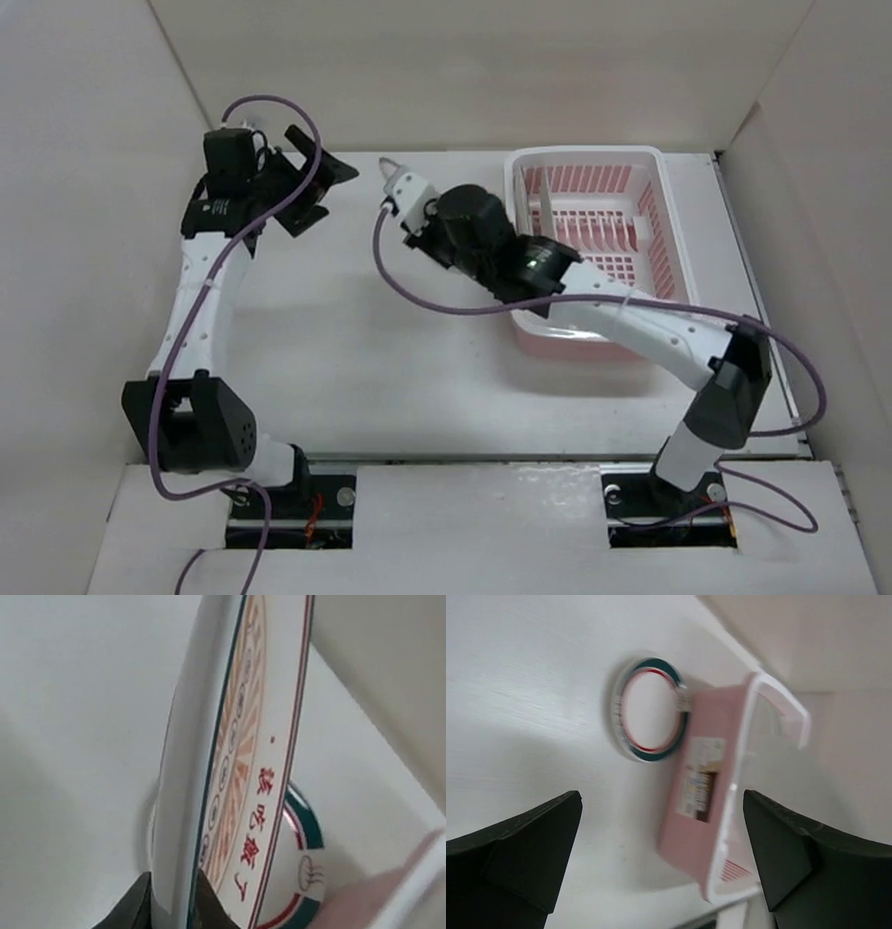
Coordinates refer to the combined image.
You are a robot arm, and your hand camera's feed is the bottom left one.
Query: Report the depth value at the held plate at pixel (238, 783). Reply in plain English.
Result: It's about 18.0 centimeters away.
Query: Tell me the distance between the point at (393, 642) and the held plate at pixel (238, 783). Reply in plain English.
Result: approx 43.5 centimeters
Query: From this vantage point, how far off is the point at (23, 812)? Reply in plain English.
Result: About 40.1 centimeters from the camera.
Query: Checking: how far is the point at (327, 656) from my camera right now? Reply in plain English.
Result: 62.0 centimeters, roughly.
